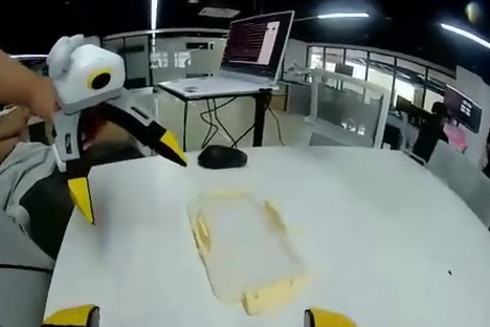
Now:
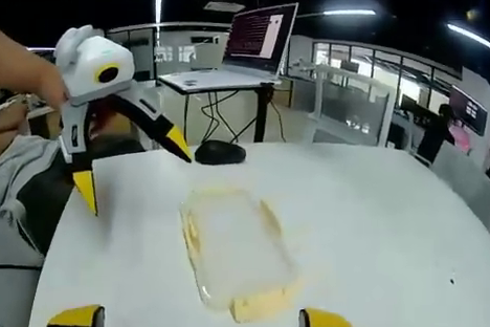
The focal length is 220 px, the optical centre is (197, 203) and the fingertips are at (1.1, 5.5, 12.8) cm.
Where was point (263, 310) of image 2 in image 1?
[273, 302]
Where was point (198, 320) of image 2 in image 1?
[209, 314]
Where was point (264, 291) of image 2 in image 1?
[273, 284]
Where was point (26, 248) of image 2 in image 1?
[37, 250]
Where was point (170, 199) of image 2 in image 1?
[168, 204]
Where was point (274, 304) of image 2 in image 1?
[284, 297]
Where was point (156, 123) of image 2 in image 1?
[149, 129]
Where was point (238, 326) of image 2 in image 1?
[249, 318]
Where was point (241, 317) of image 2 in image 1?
[252, 309]
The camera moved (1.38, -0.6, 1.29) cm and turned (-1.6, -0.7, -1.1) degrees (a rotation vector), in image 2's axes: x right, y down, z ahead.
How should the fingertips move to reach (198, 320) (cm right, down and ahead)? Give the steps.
Same point in image 1: (209, 314)
Lens distortion: too large to triangulate
Depth by eye: about 18.4 cm
Right of the camera: about 0.1 cm
Down from the camera: about 10.8 cm
Offset = (right, down, depth) - fingertips = (0.1, 10.8, 18.4) - (1.1, 5.5, 12.8) = (-1.0, 5.3, 5.6) cm
Between the fingers? no
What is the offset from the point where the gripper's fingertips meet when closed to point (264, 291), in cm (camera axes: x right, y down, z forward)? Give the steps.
Same point in image 1: (273, 284)
Lens distortion: large, but it has little effect on this depth
With the camera's turn undone = (273, 284) rotated by (1.6, 0.7, 1.1) degrees = (274, 279)
Disparity in y = 279 - 291 = -12 px
Pixels from centre = 279 - 203 = 76 px
Depth = (focal length * move down - pixels from centre * move ahead) / disparity = (220 * (-0.6) - 76 * 1.29) / (-12) = (-132 - 98.04) / (-12) = -230.04 / (-12) = 19.2 cm
Right of the camera: about 6.4 cm
Down from the camera: about 8.5 cm
Offset = (right, down, depth) - fingertips = (6.4, 8.5, 19.2) - (1.1, 5.5, 12.8) = (5.3, 3.0, 6.4) cm
Between the fingers? no
